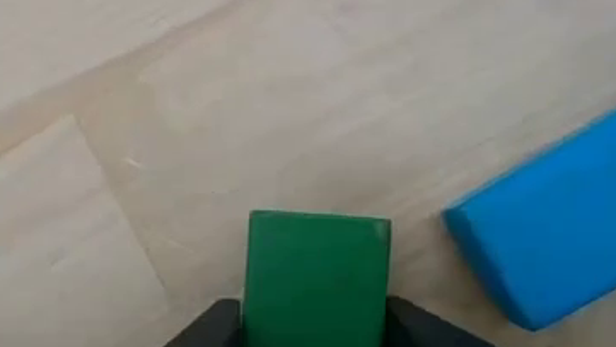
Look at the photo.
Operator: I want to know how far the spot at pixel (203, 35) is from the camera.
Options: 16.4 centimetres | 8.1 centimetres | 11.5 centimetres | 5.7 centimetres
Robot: 11.5 centimetres
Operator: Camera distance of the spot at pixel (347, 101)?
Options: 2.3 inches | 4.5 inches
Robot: 4.5 inches
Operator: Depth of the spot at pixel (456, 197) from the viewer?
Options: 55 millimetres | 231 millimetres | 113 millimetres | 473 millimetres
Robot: 113 millimetres
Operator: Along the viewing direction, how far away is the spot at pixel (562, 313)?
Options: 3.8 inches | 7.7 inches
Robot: 3.8 inches
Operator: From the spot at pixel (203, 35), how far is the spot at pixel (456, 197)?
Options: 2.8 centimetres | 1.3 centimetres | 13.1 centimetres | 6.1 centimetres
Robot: 6.1 centimetres
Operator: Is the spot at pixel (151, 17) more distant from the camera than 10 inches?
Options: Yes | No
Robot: No
